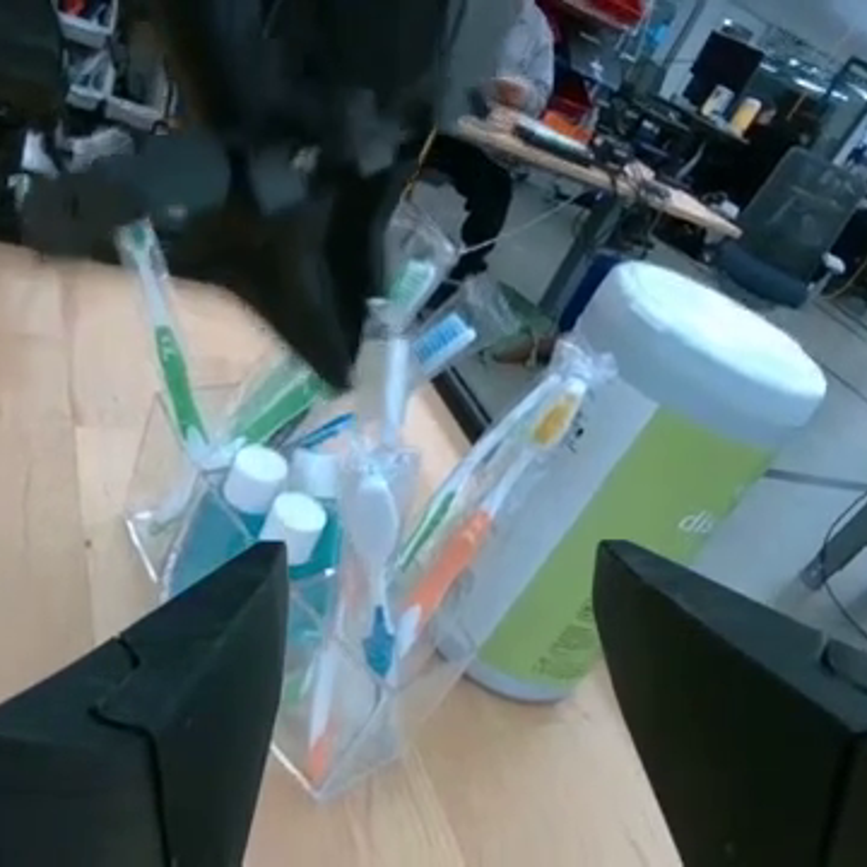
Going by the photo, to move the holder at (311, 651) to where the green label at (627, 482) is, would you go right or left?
right
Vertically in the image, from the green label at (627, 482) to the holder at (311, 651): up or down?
down
